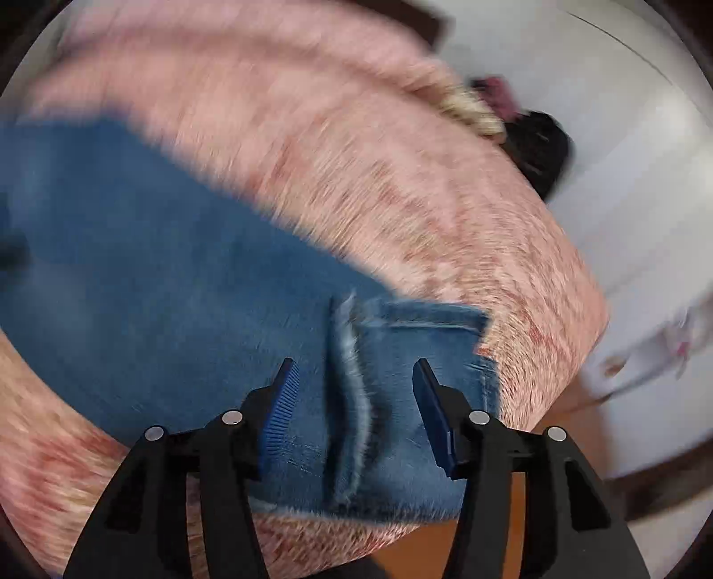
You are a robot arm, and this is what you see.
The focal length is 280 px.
| direct distance the surface at (329,159)–the jeans @ (156,285) | 225 millimetres |
| greater camera distance (the jeans @ (156,285), the surface at (307,128)) | The surface at (307,128) |
| camera depth of the surface at (526,369) | 244 millimetres |
| camera proximity the surface at (207,105) vs the surface at (280,324) | The surface at (280,324) |
